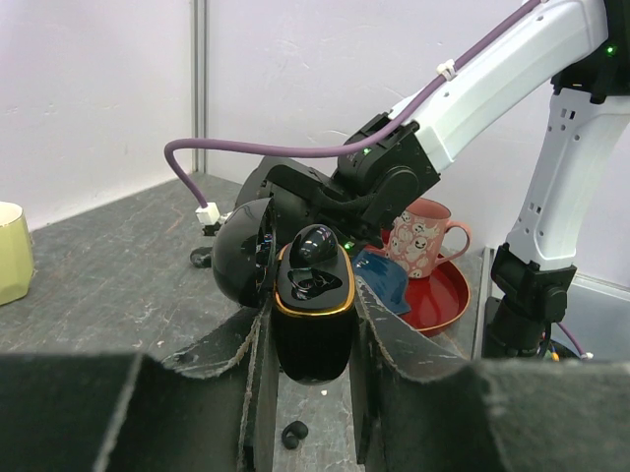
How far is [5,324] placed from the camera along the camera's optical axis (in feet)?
1.478

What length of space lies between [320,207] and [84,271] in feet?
1.393

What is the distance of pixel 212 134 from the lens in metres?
0.970

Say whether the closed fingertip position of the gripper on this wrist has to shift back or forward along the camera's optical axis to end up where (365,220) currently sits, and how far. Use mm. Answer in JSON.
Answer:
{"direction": "forward", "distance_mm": 171}

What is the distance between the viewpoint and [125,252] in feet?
2.022

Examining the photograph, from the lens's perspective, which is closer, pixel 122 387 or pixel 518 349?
pixel 122 387

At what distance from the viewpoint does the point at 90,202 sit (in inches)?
29.40

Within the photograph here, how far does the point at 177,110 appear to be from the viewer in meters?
0.897

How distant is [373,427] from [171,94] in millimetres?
936

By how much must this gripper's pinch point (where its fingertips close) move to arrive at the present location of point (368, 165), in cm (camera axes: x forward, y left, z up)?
(15.9, -4.0, 7.6)

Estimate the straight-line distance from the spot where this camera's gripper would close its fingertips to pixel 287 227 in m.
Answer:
0.169

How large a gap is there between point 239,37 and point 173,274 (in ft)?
1.860

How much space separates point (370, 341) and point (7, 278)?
0.535 metres

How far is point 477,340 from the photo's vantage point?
540 mm

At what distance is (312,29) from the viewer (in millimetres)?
781

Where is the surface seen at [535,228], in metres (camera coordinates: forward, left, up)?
(0.436, -0.245, 0.010)

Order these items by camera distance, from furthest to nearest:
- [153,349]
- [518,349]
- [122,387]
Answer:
[518,349], [153,349], [122,387]

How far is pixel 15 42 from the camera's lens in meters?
0.563

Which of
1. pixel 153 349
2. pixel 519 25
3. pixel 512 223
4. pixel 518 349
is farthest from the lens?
pixel 512 223

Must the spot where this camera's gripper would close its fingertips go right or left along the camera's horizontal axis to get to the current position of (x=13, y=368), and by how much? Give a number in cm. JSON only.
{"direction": "left", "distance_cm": 2.5}

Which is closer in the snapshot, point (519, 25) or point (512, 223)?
point (519, 25)

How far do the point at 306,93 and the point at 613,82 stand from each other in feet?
1.987

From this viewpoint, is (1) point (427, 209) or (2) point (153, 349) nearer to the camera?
(2) point (153, 349)

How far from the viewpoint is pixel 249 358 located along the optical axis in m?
0.078

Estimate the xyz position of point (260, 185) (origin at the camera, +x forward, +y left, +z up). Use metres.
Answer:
(0.302, 0.047, 0.041)

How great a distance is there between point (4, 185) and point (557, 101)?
0.774 meters

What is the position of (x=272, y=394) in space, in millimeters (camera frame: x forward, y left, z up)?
(101, 13, -41)
